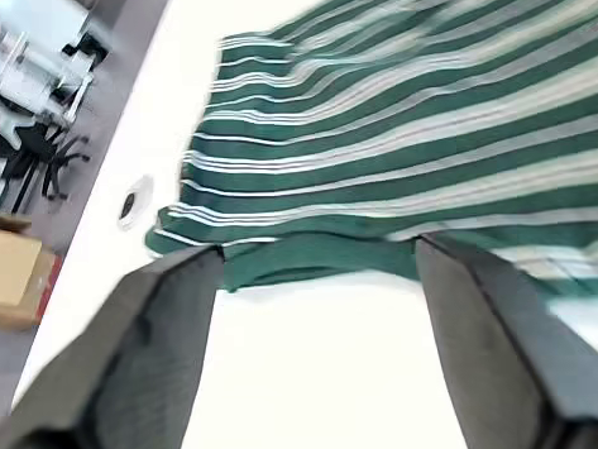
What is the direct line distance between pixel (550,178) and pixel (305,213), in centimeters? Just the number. 11.8
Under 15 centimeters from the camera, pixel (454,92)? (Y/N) N.
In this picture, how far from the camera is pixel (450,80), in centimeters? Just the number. 20.0
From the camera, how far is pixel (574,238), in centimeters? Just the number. 13.6
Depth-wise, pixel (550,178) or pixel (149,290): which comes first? pixel (149,290)
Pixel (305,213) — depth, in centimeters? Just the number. 22.3
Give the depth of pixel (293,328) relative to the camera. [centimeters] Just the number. 20.3
